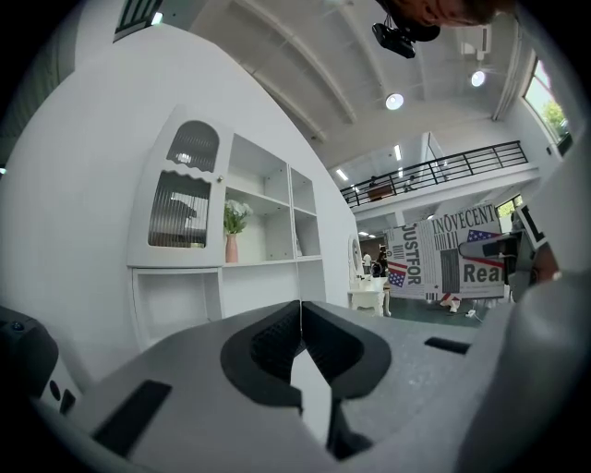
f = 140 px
What's the camera's distance to the spot at <241, 285>? Say it as you would aloud.
seventy-two centimetres
Given the spot at <354, 235> and the spot at <270, 207>, return the one farther from the camera.
the spot at <354, 235>
Check if the spot at <249, 230> is closer to camera than the spot at <378, 168>. Answer yes or no.
yes
